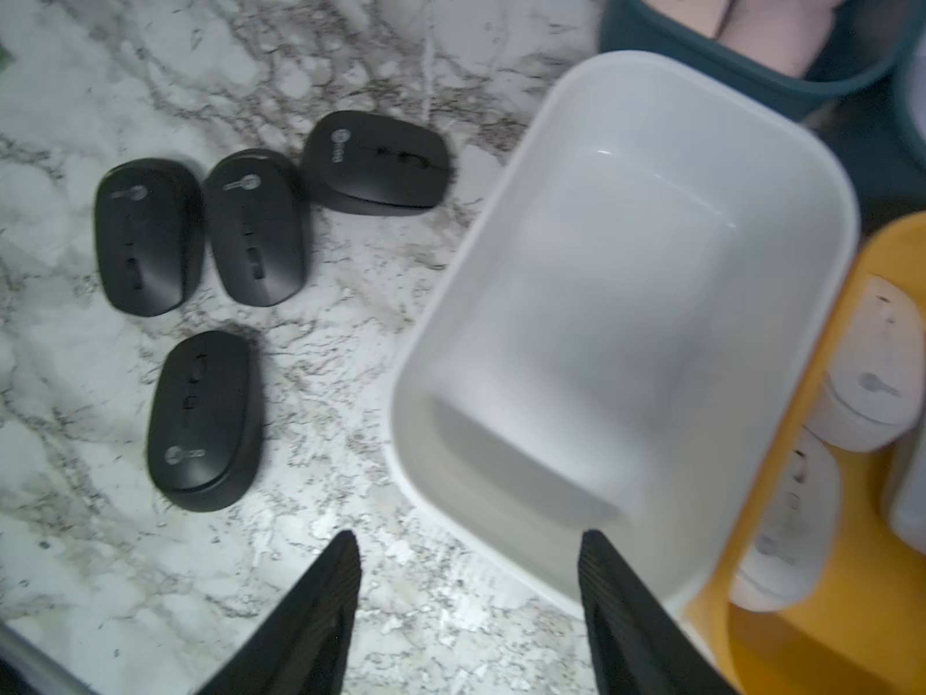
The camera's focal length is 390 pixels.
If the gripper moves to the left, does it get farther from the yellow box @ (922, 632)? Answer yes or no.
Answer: yes
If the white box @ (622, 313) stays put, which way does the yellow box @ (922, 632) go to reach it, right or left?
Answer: left
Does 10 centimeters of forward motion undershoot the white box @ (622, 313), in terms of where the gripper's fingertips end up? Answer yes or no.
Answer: yes
